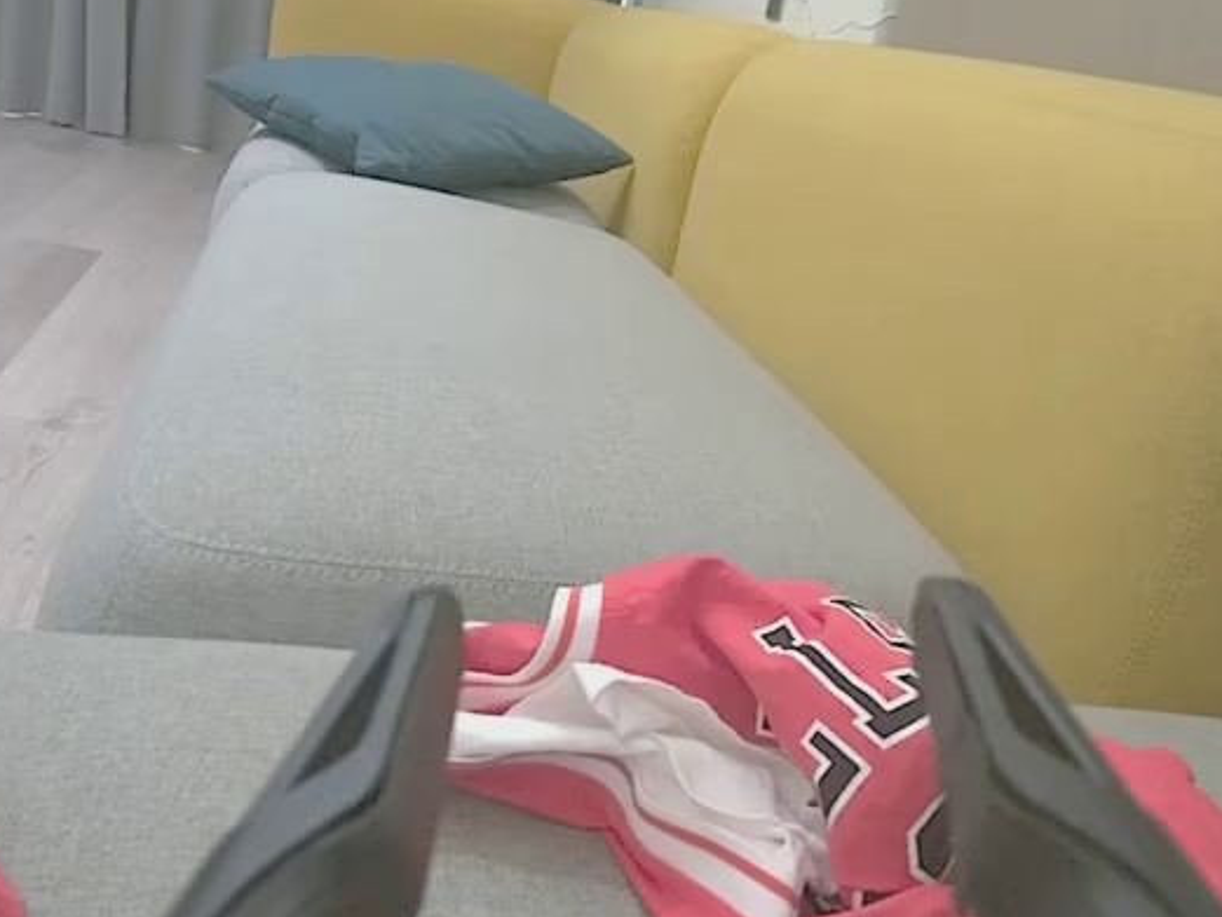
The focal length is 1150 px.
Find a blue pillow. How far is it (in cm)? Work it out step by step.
Pixel: (435, 125)
Endpoints: (215, 88), (629, 157)
Span in the image = sqrt((629 - 215)**2 + (157 - 88)**2) = 420 px
Physical span ~ 63.5 cm
Depth = focal length * physical span / span in the image = 1150 * 63.5 / 420 = 173.9 cm
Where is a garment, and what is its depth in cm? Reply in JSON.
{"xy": [695, 718], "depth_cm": 33.9}
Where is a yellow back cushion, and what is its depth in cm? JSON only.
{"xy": [1206, 336], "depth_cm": 67.1}
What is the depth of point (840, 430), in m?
1.074
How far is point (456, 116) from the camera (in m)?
1.659
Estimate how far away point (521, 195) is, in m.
1.760
